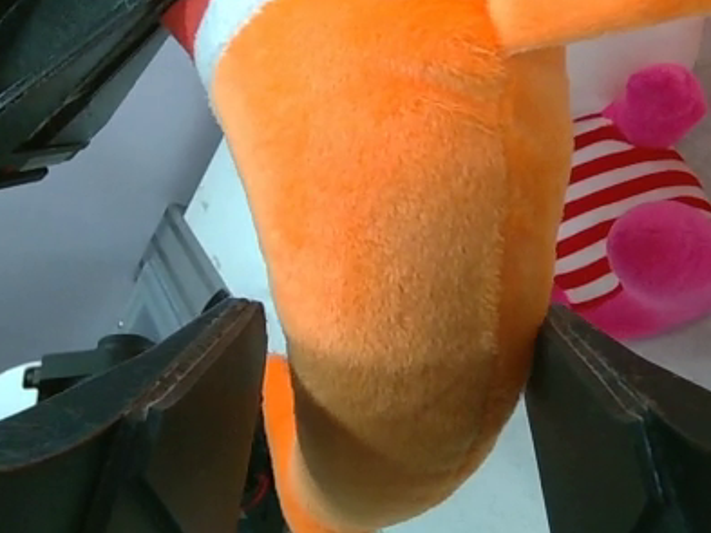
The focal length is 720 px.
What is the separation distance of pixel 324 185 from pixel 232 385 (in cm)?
3.8

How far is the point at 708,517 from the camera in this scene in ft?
0.21

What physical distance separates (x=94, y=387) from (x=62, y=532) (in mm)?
36

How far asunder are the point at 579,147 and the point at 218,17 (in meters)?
0.18

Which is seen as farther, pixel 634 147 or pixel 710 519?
pixel 634 147

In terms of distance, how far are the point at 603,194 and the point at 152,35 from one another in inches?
6.85

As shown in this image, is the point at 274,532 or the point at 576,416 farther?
the point at 274,532

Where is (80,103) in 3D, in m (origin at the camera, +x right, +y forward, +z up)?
(-0.069, 0.181, 0.041)

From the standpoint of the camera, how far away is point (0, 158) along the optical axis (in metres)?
0.17

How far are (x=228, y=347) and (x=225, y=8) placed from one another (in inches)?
2.43

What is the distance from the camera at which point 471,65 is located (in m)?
0.11

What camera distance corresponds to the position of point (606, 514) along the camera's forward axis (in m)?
0.09

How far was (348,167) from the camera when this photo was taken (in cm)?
11.4

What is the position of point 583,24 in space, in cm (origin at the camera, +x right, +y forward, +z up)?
(3.2, 9.7, 3.4)

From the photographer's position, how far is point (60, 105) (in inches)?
6.75

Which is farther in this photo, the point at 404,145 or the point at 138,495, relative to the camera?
the point at 404,145

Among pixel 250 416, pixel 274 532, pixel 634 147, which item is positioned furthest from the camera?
pixel 274 532

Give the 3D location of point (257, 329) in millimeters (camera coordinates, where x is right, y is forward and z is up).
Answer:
(-19, 144, -12)

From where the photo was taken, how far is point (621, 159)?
26.4cm

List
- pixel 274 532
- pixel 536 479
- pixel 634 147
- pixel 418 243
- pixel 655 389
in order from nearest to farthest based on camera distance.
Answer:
pixel 655 389 < pixel 418 243 < pixel 634 147 < pixel 536 479 < pixel 274 532

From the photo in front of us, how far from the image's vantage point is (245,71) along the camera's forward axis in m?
0.12

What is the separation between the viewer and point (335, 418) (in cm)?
13.0

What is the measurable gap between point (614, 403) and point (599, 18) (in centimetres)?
5.2
